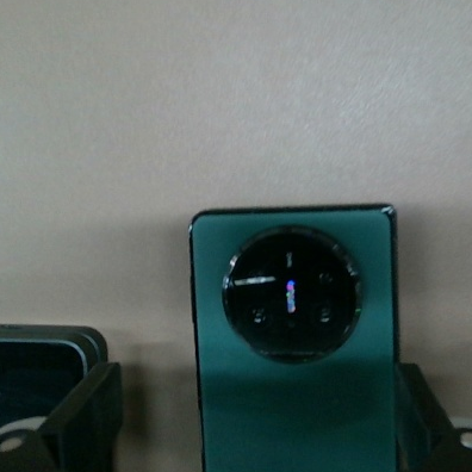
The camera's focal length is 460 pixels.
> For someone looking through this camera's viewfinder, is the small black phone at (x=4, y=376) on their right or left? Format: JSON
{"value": "left"}
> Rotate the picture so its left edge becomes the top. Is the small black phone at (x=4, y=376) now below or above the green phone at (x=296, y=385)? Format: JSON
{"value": "above"}
